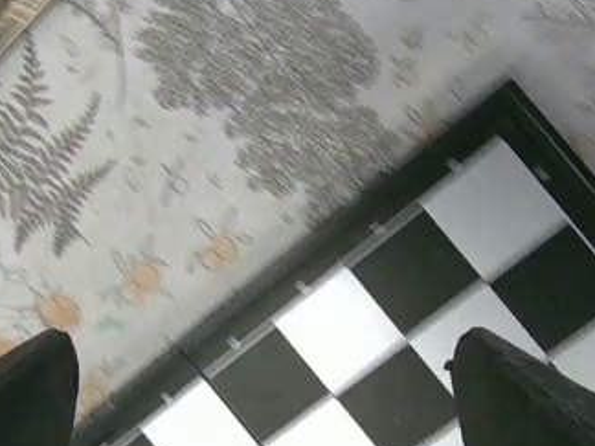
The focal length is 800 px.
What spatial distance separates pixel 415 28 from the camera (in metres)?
0.30

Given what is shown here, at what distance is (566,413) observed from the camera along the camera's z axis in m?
0.10

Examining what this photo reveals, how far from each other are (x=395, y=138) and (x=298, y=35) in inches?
2.14

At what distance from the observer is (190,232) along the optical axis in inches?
12.80

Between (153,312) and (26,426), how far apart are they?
0.22 metres

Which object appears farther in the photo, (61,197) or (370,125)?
(61,197)

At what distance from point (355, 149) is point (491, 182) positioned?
0.06 m

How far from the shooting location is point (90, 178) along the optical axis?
330mm

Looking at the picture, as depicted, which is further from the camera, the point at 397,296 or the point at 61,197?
the point at 61,197

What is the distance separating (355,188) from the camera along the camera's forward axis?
31.0 centimetres

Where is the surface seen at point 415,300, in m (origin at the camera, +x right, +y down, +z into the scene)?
(0.043, 0.028, 0.291)

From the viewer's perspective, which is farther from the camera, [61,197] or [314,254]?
[61,197]

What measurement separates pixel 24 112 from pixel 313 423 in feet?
0.57

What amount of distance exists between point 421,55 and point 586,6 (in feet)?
0.20

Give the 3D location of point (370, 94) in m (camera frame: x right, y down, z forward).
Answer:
(0.027, -0.049, 0.305)

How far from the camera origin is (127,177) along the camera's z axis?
32.7 cm

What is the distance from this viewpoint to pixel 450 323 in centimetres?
28.9

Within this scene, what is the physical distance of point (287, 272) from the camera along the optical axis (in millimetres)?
299

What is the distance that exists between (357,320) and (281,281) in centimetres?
3.2

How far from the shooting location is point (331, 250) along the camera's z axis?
29.5 cm

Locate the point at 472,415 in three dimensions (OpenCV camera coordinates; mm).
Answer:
(30, 33, 136)
